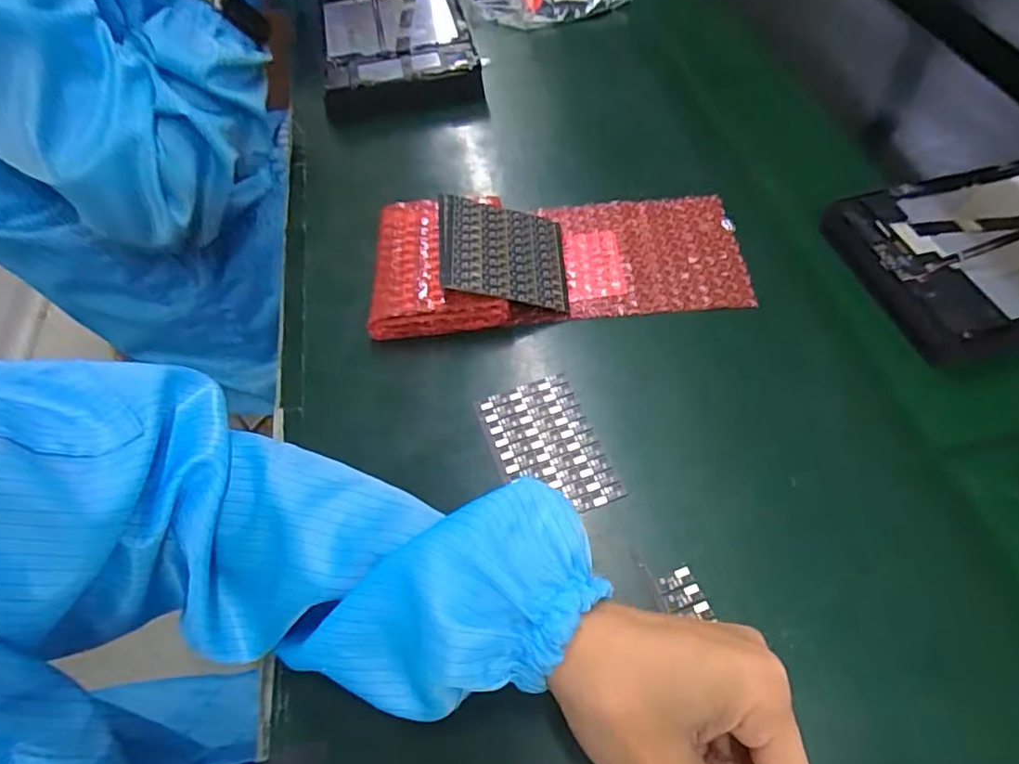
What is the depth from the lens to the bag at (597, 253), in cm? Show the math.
Opposite edges: (373, 273), (737, 238)
Physical span across the line of sight ≈ 27.2 cm
Apparent span = √((737 - 373)² + (273 - 238)²) = 366 px
Focal length ≈ 590 px
Distance = focal length × physical span / apparent span = 590 × 27.2 / 366 = 43.8 cm
